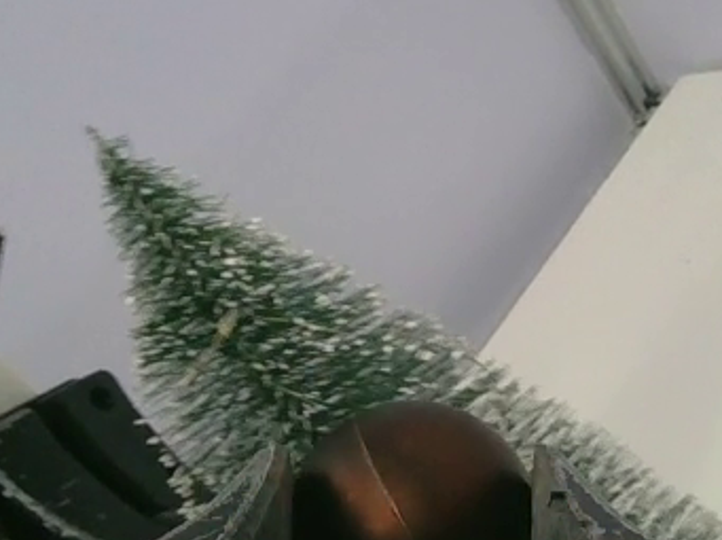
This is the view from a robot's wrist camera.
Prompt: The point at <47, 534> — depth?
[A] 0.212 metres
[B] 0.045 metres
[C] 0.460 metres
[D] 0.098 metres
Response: A

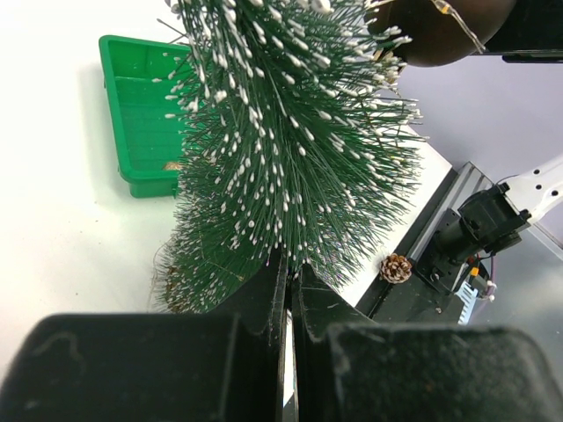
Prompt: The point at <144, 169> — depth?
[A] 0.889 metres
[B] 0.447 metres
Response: B

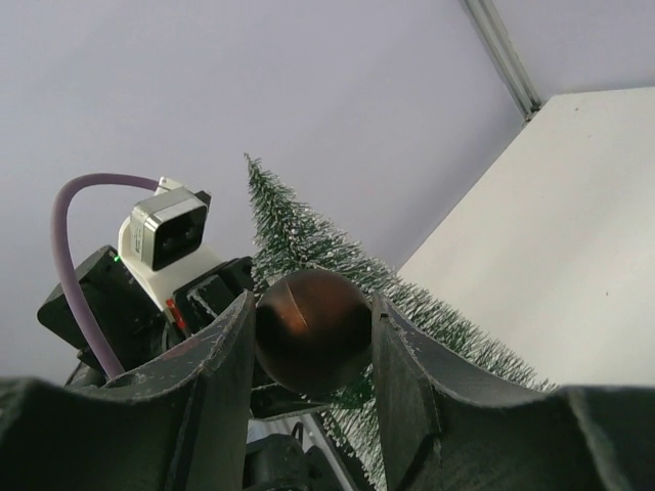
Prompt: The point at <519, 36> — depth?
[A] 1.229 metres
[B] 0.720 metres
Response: B

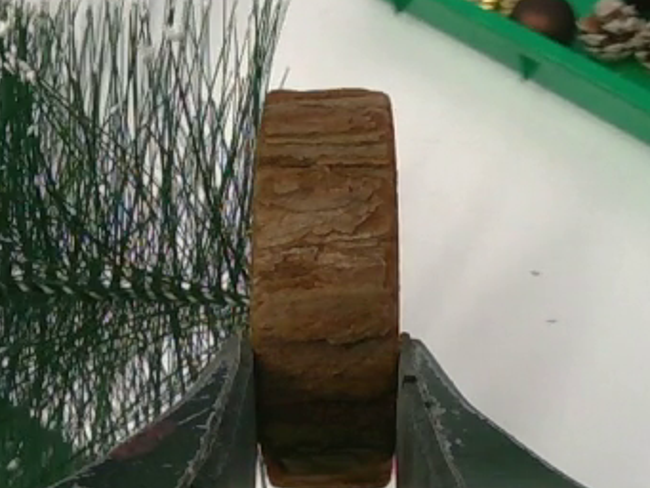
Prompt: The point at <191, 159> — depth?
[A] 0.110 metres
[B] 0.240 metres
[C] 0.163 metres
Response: C

